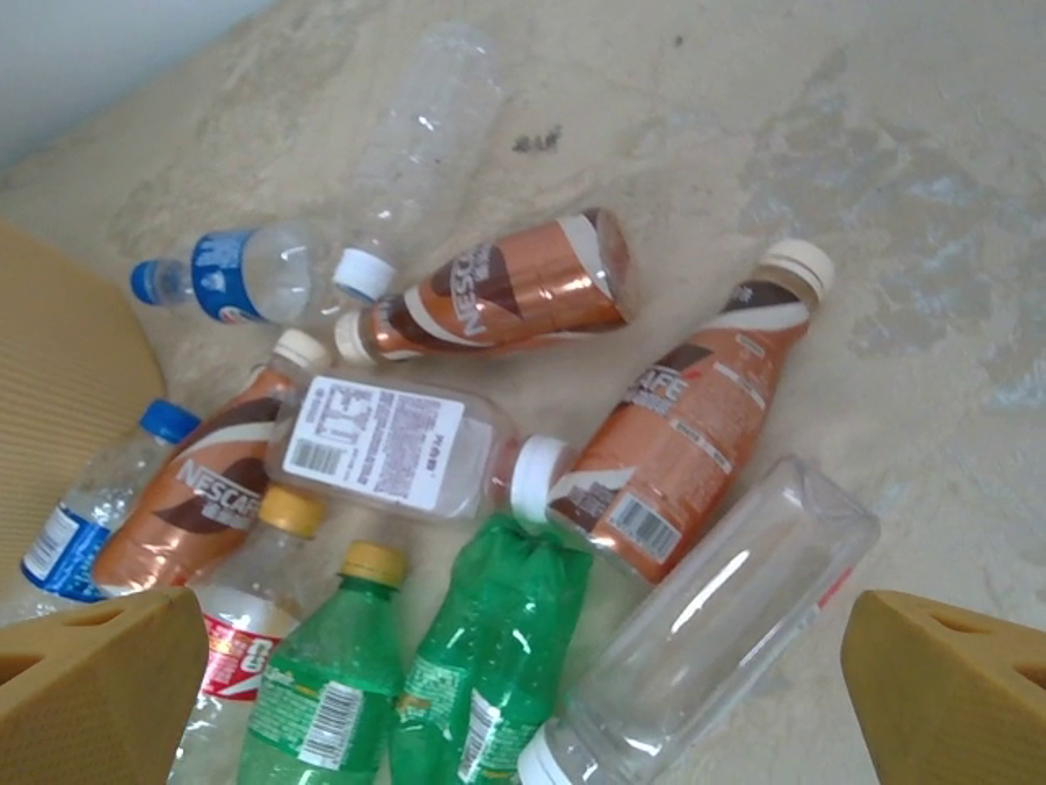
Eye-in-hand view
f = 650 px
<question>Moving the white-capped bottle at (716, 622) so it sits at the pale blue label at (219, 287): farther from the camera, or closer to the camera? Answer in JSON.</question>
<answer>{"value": "farther"}</answer>
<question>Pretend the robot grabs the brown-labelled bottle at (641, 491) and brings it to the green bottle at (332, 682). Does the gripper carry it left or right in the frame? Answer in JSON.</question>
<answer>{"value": "left"}</answer>
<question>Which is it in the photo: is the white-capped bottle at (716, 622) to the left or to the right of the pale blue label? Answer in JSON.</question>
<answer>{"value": "right"}</answer>
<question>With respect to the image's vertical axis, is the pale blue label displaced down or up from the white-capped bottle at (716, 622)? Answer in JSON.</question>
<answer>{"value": "up"}</answer>
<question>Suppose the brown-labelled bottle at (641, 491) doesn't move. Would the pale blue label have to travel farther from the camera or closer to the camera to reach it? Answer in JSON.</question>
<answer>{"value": "closer"}</answer>
